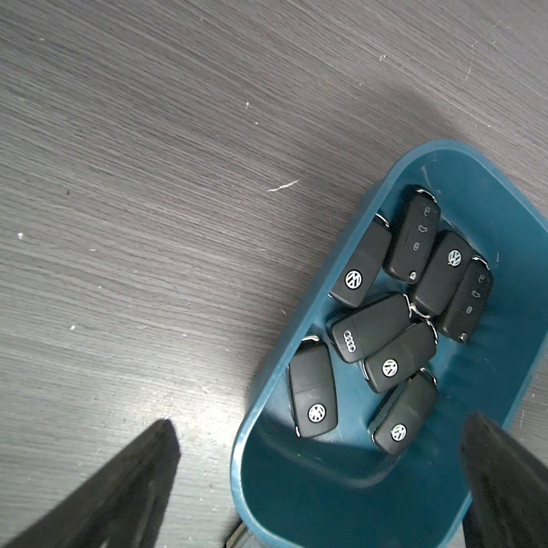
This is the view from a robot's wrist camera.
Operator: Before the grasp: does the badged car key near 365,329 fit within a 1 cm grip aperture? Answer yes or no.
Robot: No.
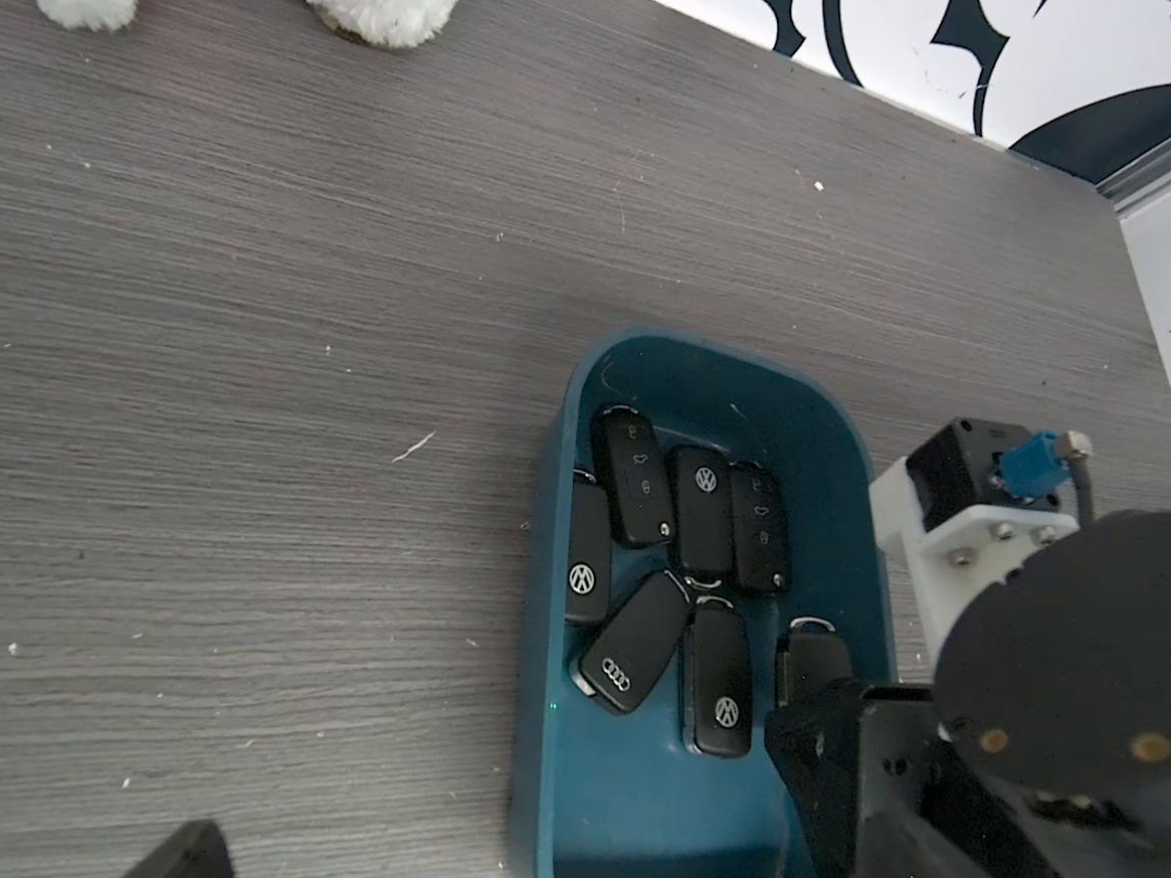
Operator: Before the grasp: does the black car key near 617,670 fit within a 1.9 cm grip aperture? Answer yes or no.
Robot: No.
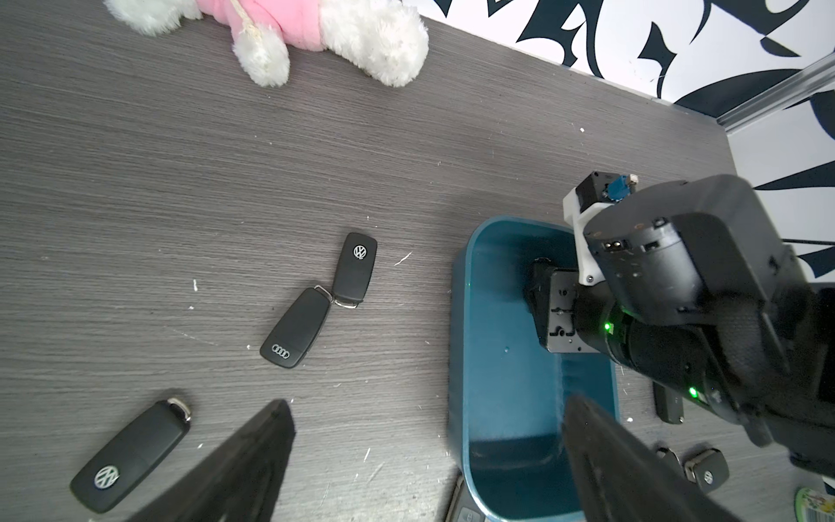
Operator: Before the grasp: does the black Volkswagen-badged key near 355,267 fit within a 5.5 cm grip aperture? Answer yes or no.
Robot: Yes.
